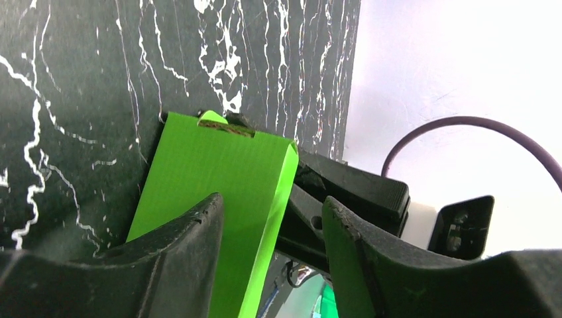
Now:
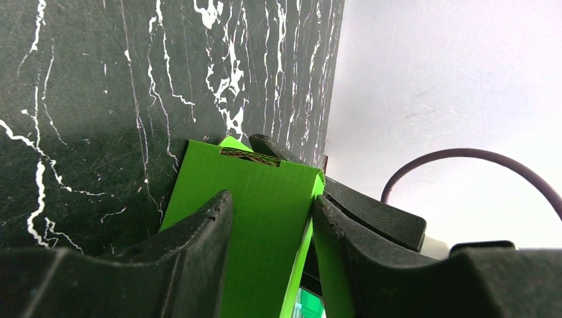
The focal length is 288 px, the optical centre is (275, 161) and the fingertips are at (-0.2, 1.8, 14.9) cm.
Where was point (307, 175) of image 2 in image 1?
[279, 145]
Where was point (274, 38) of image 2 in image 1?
[274, 31]
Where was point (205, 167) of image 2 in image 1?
[183, 138]
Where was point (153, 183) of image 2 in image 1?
[144, 144]
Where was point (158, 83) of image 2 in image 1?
[149, 53]
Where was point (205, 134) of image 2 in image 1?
[198, 109]
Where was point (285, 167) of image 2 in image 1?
[260, 139]
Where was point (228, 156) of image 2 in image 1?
[206, 128]
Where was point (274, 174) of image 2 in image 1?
[249, 144]
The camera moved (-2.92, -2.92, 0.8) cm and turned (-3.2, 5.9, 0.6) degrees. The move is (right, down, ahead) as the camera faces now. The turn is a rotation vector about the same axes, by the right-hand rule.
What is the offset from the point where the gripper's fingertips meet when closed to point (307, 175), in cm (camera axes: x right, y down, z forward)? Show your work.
Same point in image 1: (279, 145)
Lens distortion: small
Corrected for the turn = (279, 145) rotated by (3.2, -5.9, -0.6) degrees = (249, 129)
Parallax in x = 249 - 307 = -58 px
Pixels from centre = 249 - 275 = -26 px
Depth = (focal length · move right - pixels from centre · move ahead) / parallax = (288 · (-2.92) - (-26) · 0.8) / (-58) = (-840.96 - (-20.8)) / (-58) = -820.16 / (-58) = 14.1 cm
Right of the camera = (x - centre x) · depth / focal length = (307 - 275) · 14.1 / 288 = 1.6 cm
Down from the camera = (y - centre y) · depth / focal length = (175 - 161) · 14.1 / 288 = 0.7 cm
From the fingertips = (right, down, depth) - fingertips = (1.6, 0.7, 14.1) - (-0.2, 1.8, 14.9) = (1.8, -1.1, -0.8) cm
Between the fingers? maybe
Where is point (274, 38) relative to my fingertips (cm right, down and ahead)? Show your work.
Same point in image 1: (274, 31)
Lens distortion: small
Corrected for the turn = (274, 31) rotated by (3.2, -5.9, -0.6) degrees = (242, 10)
Parallax in x = 242 - 274 = -32 px
Pixels from centre = 242 - 275 = -33 px
Depth = (focal length · move right - pixels from centre · move ahead) / parallax = (288 · (-2.92) - (-33) · 0.8) / (-32) = (-840.96 - (-26.4)) / (-32) = -814.56 / (-32) = 25.5 cm
Right of the camera ≈ -0.2 cm
Down from the camera ≈ -11.0 cm
From the fingertips = (right, down, depth) - fingertips = (-0.2, -11.0, 25.5) - (-0.2, 1.8, 14.9) = (0.0, -12.8, 10.6) cm
Between the fingers? no
